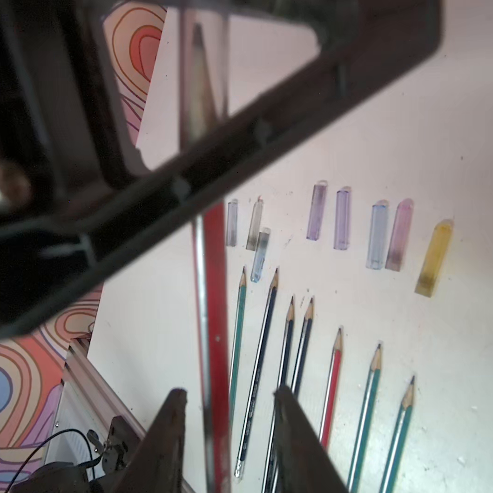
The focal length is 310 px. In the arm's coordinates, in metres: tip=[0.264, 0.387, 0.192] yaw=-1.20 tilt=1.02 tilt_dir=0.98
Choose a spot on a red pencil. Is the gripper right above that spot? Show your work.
Red pencil: pixel (338, 343)
Where the gripper would land: (234, 404)
Gap right in the image ≈ -0.050 m (as if seen from straight overhead; perspective puts the point's pixel right of the landing spot)
Gap up in the image ≈ 0.013 m
Image right, in the arm's axes = (cos(yaw), sin(yaw)) = (cos(-1.20), sin(-1.20)) = (0.362, -0.932)
Image up, in the arm's axes = (-sin(yaw), cos(yaw)) = (0.932, 0.362)
Move = gap right × image right + gap up × image up = -0.050 × (0.362, -0.932) + 0.013 × (0.932, 0.362) = (-0.006, 0.051) m
New position = tip + move = (0.264, 0.387) + (-0.006, 0.051) = (0.258, 0.438) m
Distance to move = √((-0.006)² + 0.051²) = 0.051 m
Lined up (within 0.02 m)? 0.051 ≥ 0.02, so no
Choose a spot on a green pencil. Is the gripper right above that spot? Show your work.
Green pencil: pixel (403, 419)
Where the gripper would land: (234, 404)
Gap right in the image ≈ -0.007 m (as if seen from straight overhead; perspective puts the point's pixel right of the landing spot)
Gap up in the image ≈ -0.032 m
Image right, in the arm's axes = (cos(yaw), sin(yaw)) = (cos(-1.20), sin(-1.20)) = (0.362, -0.932)
Image up, in the arm's axes = (-sin(yaw), cos(yaw)) = (0.932, 0.362)
Move = gap right × image right + gap up × image up = -0.007 × (0.362, -0.932) + (-0.032) × (0.932, 0.362) = (-0.032, -0.005) m
New position = tip + move = (0.264, 0.387) + (-0.032, -0.005) = (0.232, 0.382) m
Distance to move = √((-0.032)² + (-0.005)²) = 0.032 m
Lined up (within 0.02 m)? 0.032 ≥ 0.02, so no
